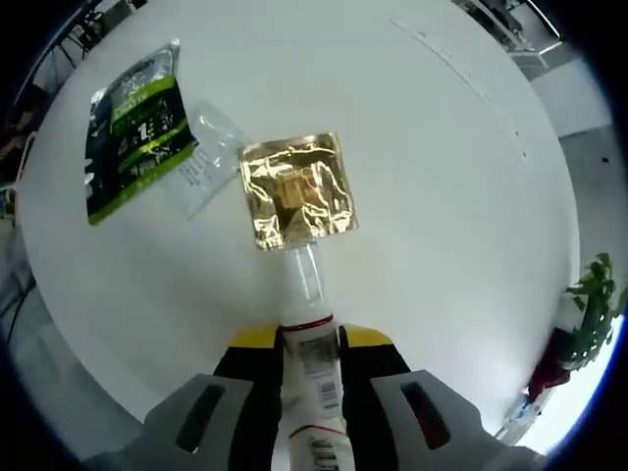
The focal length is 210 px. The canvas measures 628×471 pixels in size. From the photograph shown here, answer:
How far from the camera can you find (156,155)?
0.108m

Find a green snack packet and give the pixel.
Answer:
[131, 128]

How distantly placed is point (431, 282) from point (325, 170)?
0.377ft

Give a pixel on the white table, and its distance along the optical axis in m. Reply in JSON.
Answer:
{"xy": [441, 195], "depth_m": 0.139}

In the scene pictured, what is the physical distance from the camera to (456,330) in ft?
0.478

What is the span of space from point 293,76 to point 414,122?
103mm

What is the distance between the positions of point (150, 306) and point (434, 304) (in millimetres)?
217

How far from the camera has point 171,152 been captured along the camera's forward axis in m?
0.110

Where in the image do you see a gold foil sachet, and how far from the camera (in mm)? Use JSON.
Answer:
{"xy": [294, 192], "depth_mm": 124}

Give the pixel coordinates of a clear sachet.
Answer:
(201,162)

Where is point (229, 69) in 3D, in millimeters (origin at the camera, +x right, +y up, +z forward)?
(-64, 133, 116)

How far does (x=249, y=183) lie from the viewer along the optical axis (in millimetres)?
120

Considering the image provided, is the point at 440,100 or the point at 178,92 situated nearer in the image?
the point at 178,92

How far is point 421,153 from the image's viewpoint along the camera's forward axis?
0.137 meters

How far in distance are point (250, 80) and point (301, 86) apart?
3.9 cm

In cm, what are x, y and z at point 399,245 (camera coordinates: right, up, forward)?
(6.2, -0.6, 13.4)

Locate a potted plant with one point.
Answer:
[589,304]

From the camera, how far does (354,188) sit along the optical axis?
129mm

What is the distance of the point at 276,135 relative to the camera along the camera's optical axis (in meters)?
0.122

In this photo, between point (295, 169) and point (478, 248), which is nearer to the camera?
point (295, 169)

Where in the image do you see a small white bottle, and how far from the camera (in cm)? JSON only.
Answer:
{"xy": [300, 284], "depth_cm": 12.4}

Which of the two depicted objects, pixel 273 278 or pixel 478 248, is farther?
pixel 478 248

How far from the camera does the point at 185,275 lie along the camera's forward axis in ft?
0.380
